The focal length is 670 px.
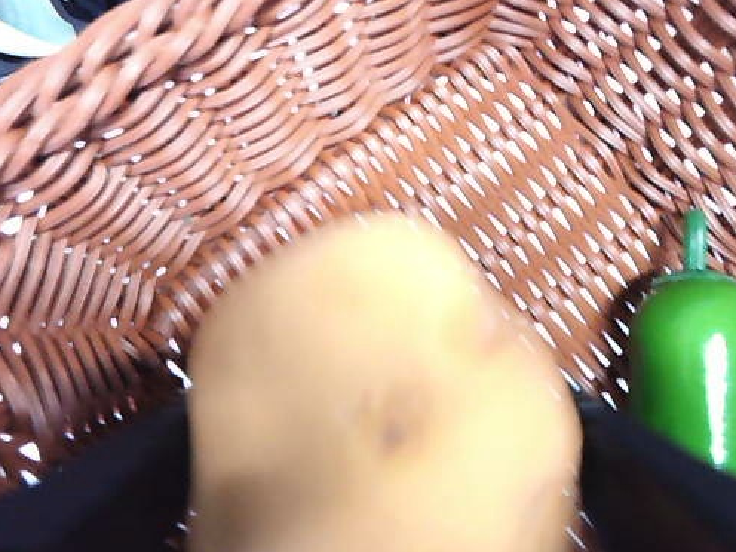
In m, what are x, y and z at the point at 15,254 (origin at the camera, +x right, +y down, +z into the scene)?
(-0.086, -0.005, 0.167)

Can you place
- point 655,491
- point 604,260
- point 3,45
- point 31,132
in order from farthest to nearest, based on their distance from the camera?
point 3,45
point 604,260
point 31,132
point 655,491

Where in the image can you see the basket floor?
(508,181)

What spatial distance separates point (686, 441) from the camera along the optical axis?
0.592 ft

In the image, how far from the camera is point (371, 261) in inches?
4.08

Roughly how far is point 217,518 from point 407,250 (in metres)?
0.049

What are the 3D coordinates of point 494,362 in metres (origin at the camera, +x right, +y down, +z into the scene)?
(0.019, 0.013, 0.101)

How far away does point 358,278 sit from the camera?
0.102 metres

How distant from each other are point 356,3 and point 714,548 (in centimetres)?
15.9

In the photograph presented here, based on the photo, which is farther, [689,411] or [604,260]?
[604,260]

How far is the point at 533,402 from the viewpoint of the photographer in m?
0.102

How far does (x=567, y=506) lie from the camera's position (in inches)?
4.06

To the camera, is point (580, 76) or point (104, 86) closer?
point (104, 86)

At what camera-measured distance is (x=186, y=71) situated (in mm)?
172

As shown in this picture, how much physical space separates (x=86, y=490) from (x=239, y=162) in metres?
0.124

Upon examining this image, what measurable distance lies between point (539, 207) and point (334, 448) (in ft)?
0.443

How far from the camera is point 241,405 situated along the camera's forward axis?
0.100 m

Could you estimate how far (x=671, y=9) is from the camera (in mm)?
186
